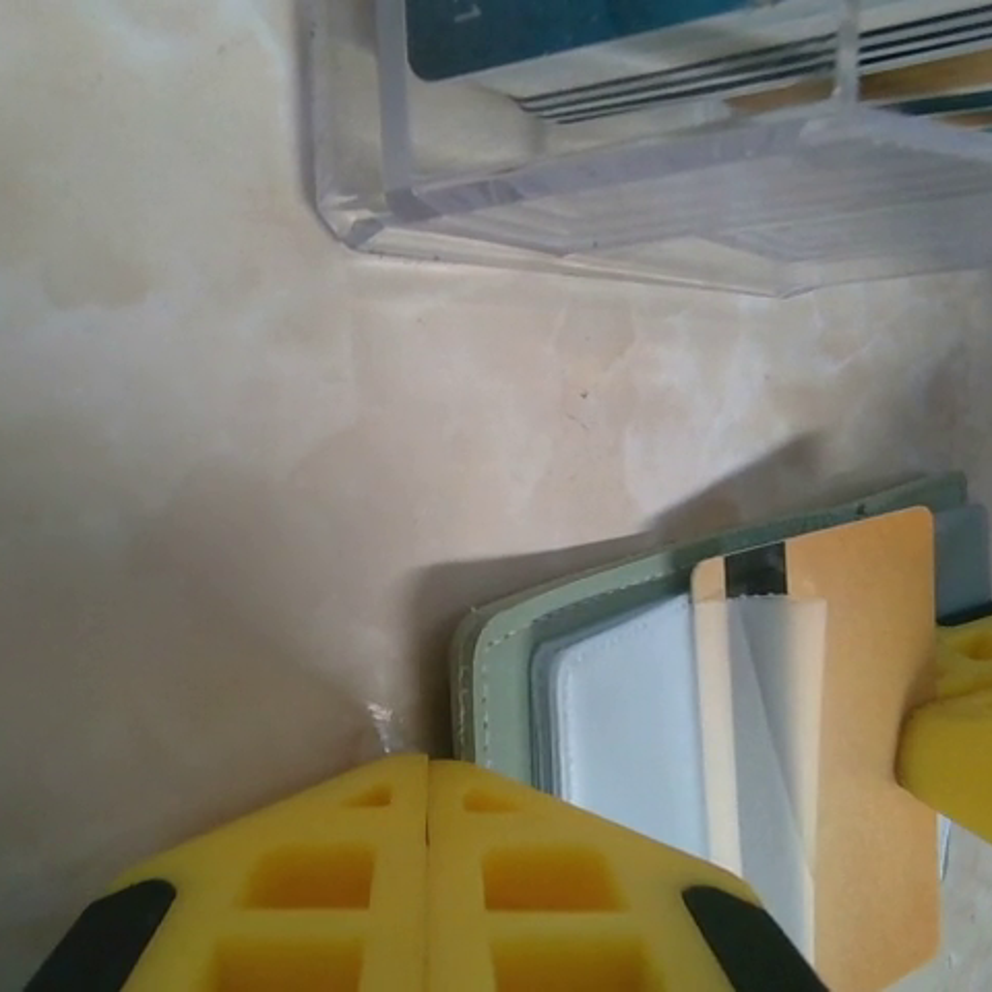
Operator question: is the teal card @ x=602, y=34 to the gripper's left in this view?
no
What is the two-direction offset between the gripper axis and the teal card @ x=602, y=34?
right by 1.5 cm and up by 7.8 cm
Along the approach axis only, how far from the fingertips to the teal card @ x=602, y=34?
1.2 cm
